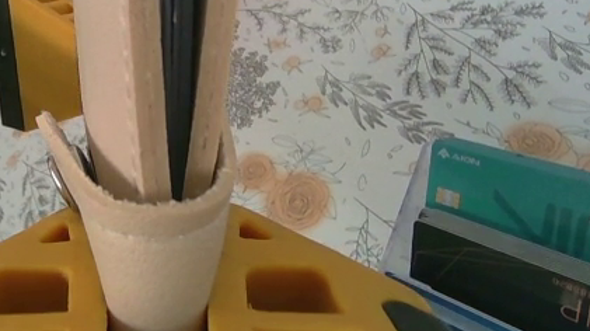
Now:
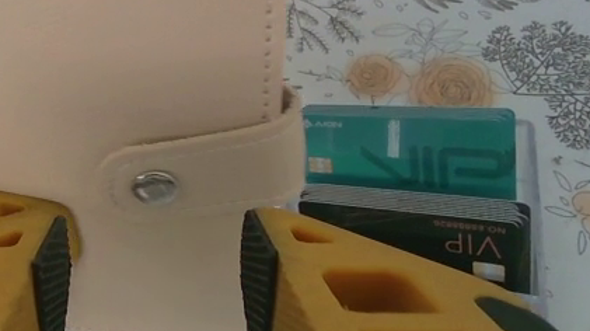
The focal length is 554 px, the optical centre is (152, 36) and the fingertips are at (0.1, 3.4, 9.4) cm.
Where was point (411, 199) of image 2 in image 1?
[532, 250]
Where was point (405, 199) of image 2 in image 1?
[525, 248]
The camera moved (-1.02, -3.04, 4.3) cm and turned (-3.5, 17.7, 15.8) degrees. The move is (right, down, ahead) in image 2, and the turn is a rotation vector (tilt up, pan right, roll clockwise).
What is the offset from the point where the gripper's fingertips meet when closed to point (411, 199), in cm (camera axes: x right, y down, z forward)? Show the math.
In image 1: (532, 250)
Lens distortion: small
Without the rotation = (532, 250) rotated by (3.5, -17.7, -15.8) degrees = (347, 112)
Parallax in y = 112 - 199 = -87 px
Pixels from centre = 112 - 36 = 76 px
Depth = (focal length × move down - pixels from centre × move ahead) / parallax = (554 × (-3.04) - 76 × 4.3) / (-87) = (-1684.16 - 326.8) / (-87) = -2010.96 / (-87) = 23.1 cm
Right of the camera = (x - centre x) × depth / focal length = (411 - 152) × 23.1 / 554 = 10.8 cm
Down from the camera = (y - centre y) × depth / focal length = (199 - 36) × 23.1 / 554 = 6.8 cm
From the fingertips = (right, down, depth) - fingertips = (10.8, 6.8, 23.1) - (0.1, 3.4, 9.4) = (10.7, 3.4, 13.7) cm
If I closed now, would that point be between the fingertips? no
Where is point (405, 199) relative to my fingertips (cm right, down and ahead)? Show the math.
In image 1: (525, 248)
Lens distortion: small
Without the rotation = (525, 248) rotated by (3.5, -17.7, -15.8) degrees = (342, 112)
Parallax in y = 112 - 199 = -87 px
Pixels from centre = 112 - 36 = 76 px
Depth = (focal length × move down - pixels from centre × move ahead) / parallax = (554 × (-3.04) - 76 × 4.3) / (-87) = (-1684.16 - 326.8) / (-87) = -2010.96 / (-87) = 23.1 cm
Right of the camera = (x - centre x) × depth / focal length = (405 - 152) × 23.1 / 554 = 10.5 cm
Down from the camera = (y - centre y) × depth / focal length = (199 - 36) × 23.1 / 554 = 6.8 cm
From the fingertips = (right, down, depth) - fingertips = (10.5, 6.8, 23.1) - (0.1, 3.4, 9.4) = (10.4, 3.4, 13.7) cm
If I closed now, would that point be between the fingertips? no
